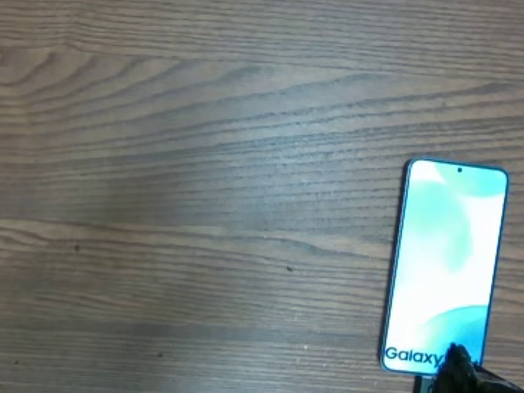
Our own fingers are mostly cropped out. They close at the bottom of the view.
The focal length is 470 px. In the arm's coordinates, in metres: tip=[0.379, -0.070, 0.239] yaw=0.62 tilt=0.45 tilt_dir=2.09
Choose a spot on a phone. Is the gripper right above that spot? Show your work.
Phone: pixel (455, 192)
Where the gripper would land: (202, 258)
Gap right in the image ≈ 0.184 m
Gap up in the image ≈ 0.049 m
Image right, in the arm's axes = (cos(yaw), sin(yaw)) = (cos(0.62), sin(0.62)) = (0.814, 0.581)
Image up, in the arm's axes = (-sin(yaw), cos(yaw)) = (-0.581, 0.814)
Move = gap right × image right + gap up × image up = 0.184 × (0.814, 0.581) + 0.049 × (-0.581, 0.814) = (0.121, 0.147) m
Target = tip + move = (0.379, -0.070) + (0.121, 0.147) = (0.500, 0.077) m
Length of the move = √(0.121² + 0.147²) = 0.190 m
Lined up (within 0.02 m)? 0.190 ≥ 0.02, so no
